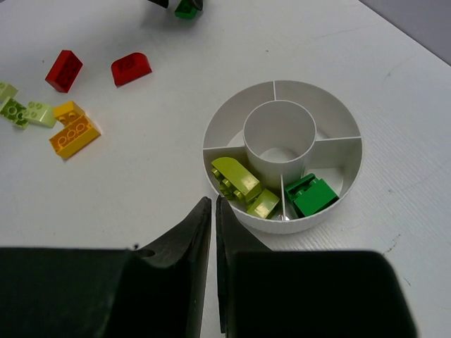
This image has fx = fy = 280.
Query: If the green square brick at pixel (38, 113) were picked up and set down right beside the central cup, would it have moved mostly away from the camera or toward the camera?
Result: toward the camera
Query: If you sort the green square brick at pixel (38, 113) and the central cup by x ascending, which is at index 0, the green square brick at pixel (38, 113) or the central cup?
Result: the green square brick
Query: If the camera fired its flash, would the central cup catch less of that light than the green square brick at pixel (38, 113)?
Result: no
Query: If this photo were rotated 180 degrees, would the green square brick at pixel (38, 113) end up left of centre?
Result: no
